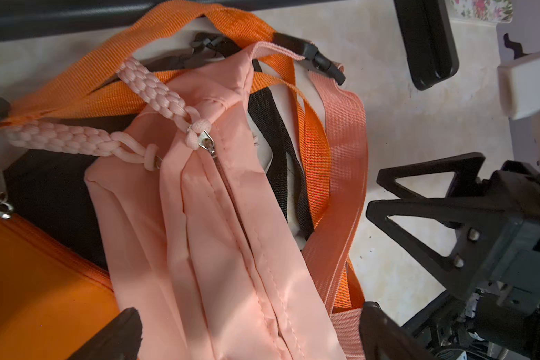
> If the jaws kept going straight ahead, would they pass within 2 in of the orange bag at <14, 301>? Yes or no?
No
> how far in front of the tool tip is the orange bag at <14, 301>, along the approach
0.9 in
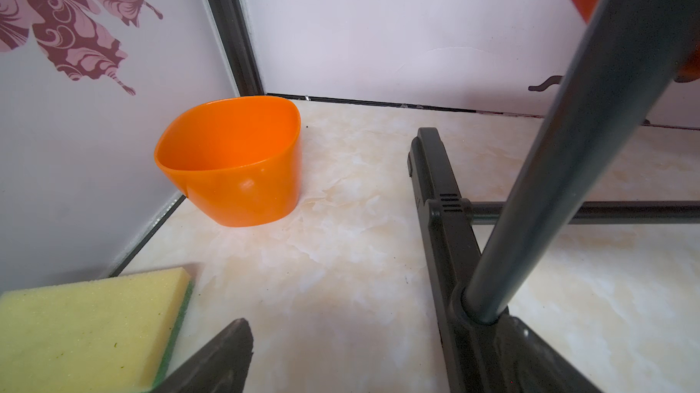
> how far in front of the tool tip is the yellow sponge, along the approach
1.6 in
